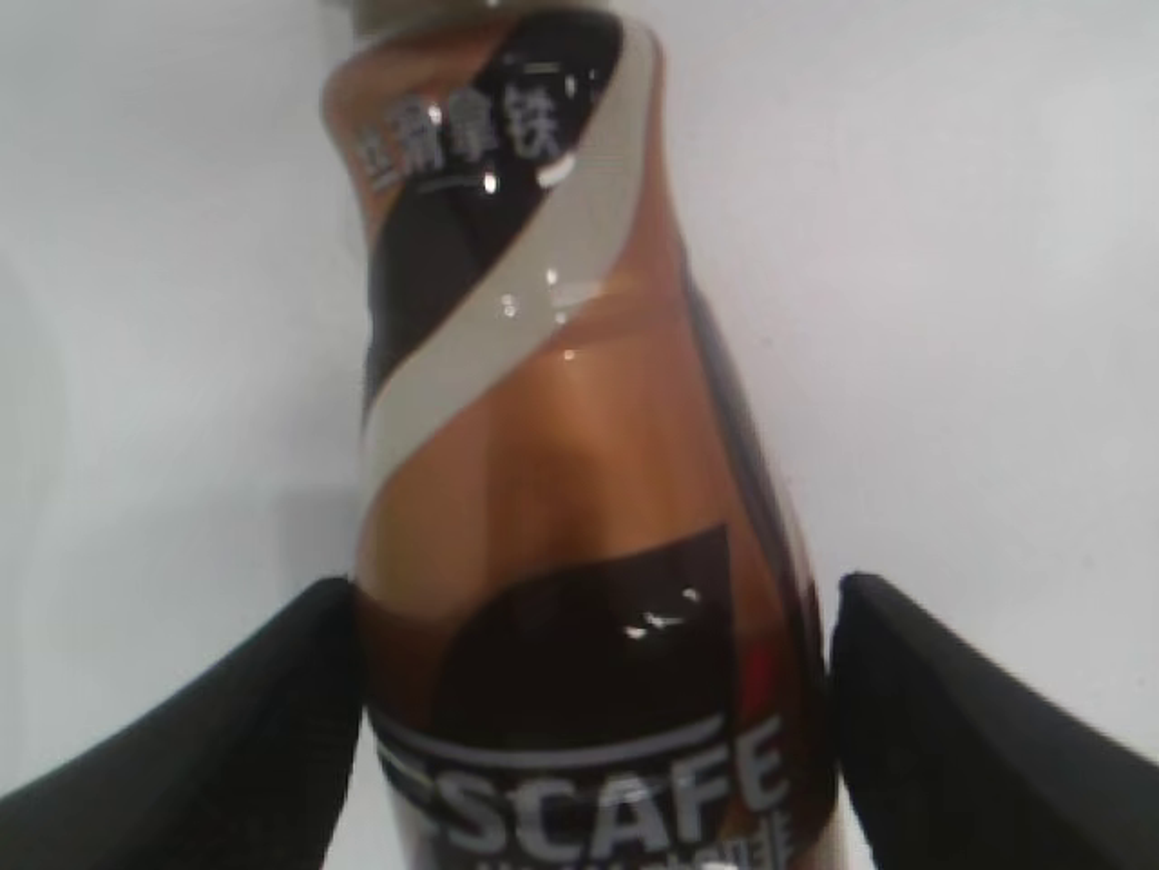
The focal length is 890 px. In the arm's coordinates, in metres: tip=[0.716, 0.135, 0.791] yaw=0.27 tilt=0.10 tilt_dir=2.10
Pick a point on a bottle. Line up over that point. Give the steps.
Bottle: at (589, 624)
Where the gripper would land: (597, 640)
Gap right in the picture ≈ -0.001 m
Gap up in the picture ≈ 0.020 m
Picture right, in the arm's axes = (cos(yaw), sin(yaw)) = (cos(0.27), sin(0.27)) = (0.964, 0.267)
Picture up, in the arm's axes = (-sin(yaw), cos(yaw)) = (-0.267, 0.964)
Move = gap right × picture right + gap up × picture up = -0.001 × (0.964, 0.267) + 0.020 × (-0.267, 0.964) = (-0.006, 0.019) m
New position = tip + move = (0.716, 0.135) + (-0.006, 0.019) = (0.710, 0.154) m
Length of the move = √((-0.006)² + 0.019²) = 0.01992 m
Lined up before moving (within 0.02 m)? 0.01992 < 0.02, so yes
